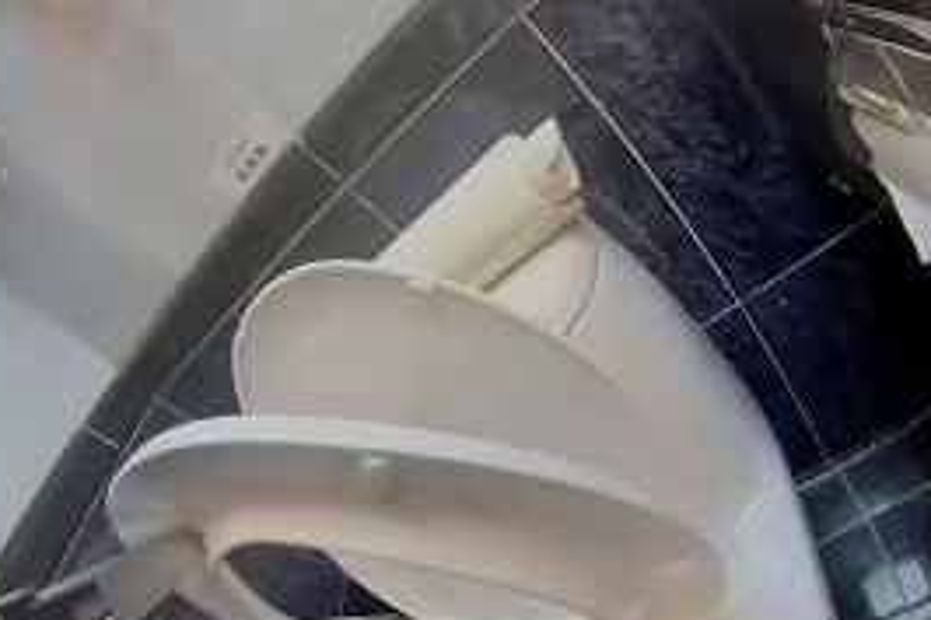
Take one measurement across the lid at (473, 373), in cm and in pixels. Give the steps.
Physical size ≈ 31.4 cm
Endpoints: (242, 323), (642, 411)
Size in pixels = √((642 - 242)² + (411 - 323)²) = 410 px
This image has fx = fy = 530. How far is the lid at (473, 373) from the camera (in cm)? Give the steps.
Distance = focal length · physical size / size in pixels = 530 · 31.4 / 410 = 40.6 cm
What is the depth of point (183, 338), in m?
0.680
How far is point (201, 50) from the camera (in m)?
0.446
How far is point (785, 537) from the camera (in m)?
0.407
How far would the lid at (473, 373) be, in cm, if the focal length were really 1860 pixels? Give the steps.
Distance = focal length · physical size / size in pixels = 1860 · 31.4 / 410 = 142.4 cm
